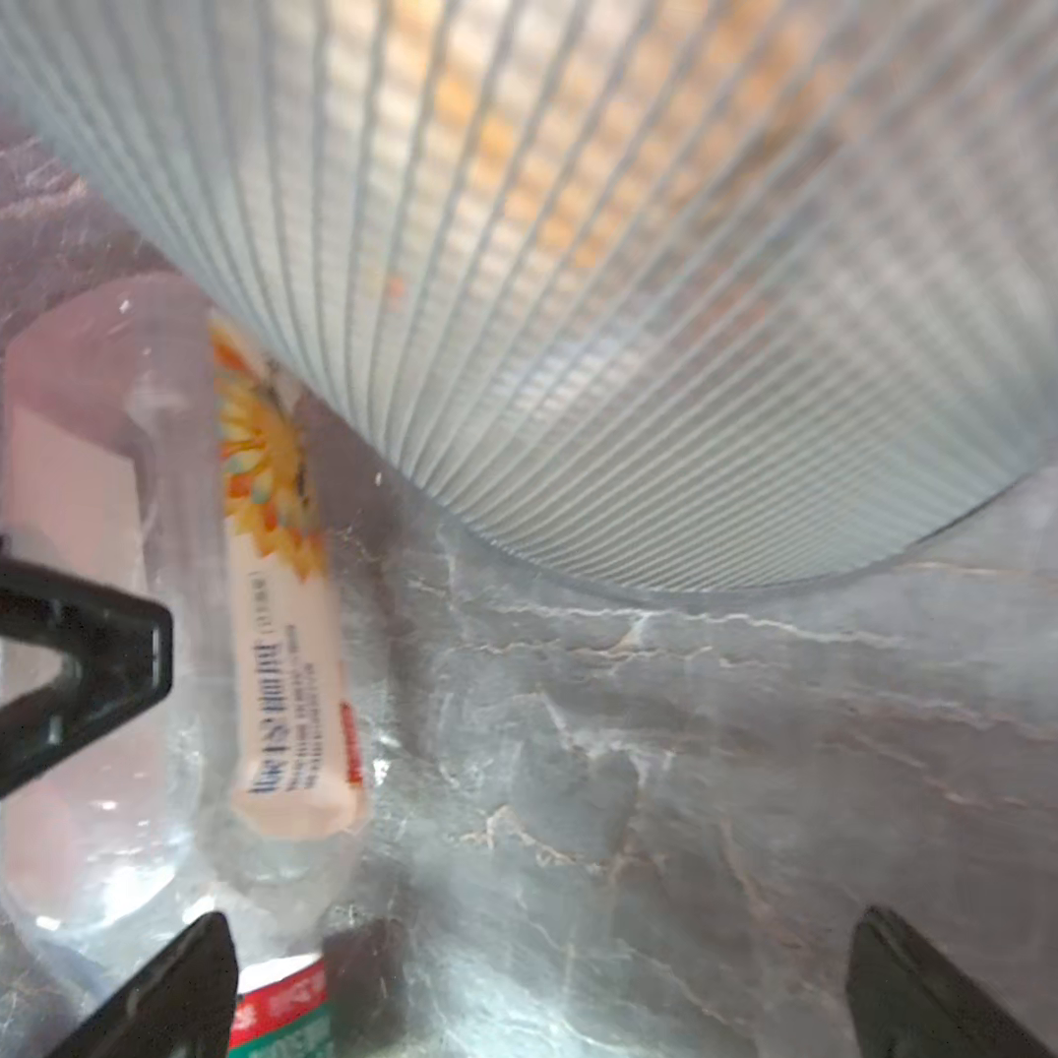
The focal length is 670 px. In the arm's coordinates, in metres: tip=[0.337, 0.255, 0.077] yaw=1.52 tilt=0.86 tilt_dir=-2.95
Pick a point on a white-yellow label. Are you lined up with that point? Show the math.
White-yellow label: at (275, 613)
Where the gripper would land if lowered straight down: (599, 909)
Error right in the picture ≈ -0.054 m
Error up in the picture ≈ 0.054 m
Picture right, in the arm's axes = (cos(yaw), sin(yaw)) = (cos(1.52), sin(1.52)) = (0.051, 0.999)
Picture up, in the arm's axes = (-sin(yaw), cos(yaw)) = (-0.999, 0.051)
Move = error right × picture right + error up × picture up = -0.054 × (0.051, 0.999) + 0.054 × (-0.999, 0.051) = (-0.057, -0.051) m
Goal = tip + move = (0.337, 0.255) + (-0.057, -0.051) = (0.280, 0.204) m
Length of the move = √((-0.057)² + (-0.051)²) = 0.076 m
Lined up (within 0.02 m)? 0.076 ≥ 0.02, so no
